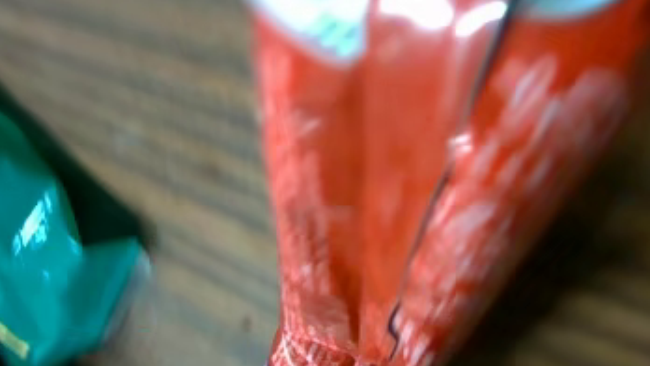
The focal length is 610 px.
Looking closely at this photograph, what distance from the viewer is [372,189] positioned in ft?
0.229

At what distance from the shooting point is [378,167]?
0.067 metres

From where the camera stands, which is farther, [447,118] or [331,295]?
[331,295]

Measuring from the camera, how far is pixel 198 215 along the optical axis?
10.8cm

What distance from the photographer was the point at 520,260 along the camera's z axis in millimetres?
67

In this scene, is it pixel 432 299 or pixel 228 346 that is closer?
pixel 432 299

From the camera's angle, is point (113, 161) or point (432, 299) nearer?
point (432, 299)

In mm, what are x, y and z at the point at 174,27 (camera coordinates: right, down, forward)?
(-19, -20, 79)

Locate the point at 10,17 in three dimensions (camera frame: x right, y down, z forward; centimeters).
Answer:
(-5.1, -2.7, 10.5)

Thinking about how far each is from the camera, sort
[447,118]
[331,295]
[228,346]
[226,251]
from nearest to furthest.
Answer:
1. [447,118]
2. [331,295]
3. [226,251]
4. [228,346]

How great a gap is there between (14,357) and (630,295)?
182mm

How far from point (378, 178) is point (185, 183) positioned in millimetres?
46

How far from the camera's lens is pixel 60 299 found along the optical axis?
0.140m

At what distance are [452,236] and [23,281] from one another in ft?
0.372

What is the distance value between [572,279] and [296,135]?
3.5 cm

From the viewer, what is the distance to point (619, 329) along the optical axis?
0.211 ft

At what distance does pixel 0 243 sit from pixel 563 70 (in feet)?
0.420

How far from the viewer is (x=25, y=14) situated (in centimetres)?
10.1

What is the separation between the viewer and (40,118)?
12.2cm

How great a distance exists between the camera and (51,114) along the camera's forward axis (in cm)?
11.8

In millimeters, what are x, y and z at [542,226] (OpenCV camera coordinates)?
(23, 5, 63)

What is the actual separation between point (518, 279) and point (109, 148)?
0.077 meters

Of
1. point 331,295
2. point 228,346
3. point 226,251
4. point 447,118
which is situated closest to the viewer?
point 447,118
